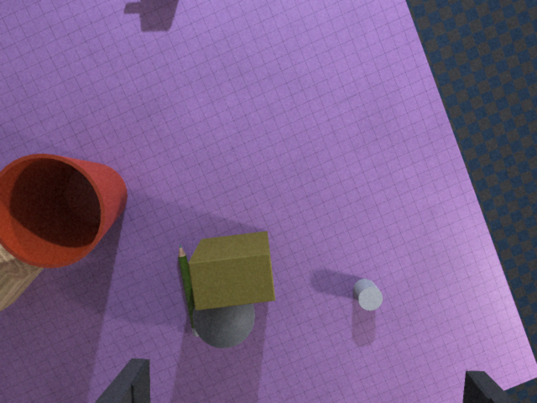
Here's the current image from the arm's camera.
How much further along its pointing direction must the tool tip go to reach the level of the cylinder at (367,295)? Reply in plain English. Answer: 26 centimetres in the pointing direction.
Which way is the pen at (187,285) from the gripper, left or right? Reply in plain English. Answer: The answer is left.
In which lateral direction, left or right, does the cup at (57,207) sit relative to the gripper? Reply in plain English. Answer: The answer is left.
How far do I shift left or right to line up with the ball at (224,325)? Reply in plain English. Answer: Roughly 6 centimetres left.
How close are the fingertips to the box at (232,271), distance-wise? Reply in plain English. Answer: Roughly 20 centimetres.
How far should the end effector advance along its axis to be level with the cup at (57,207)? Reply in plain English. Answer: 24 centimetres ahead.
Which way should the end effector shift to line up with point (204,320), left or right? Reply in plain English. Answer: Pretty sure it's left.
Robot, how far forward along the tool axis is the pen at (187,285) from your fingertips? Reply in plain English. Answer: 26 centimetres along the approach axis.
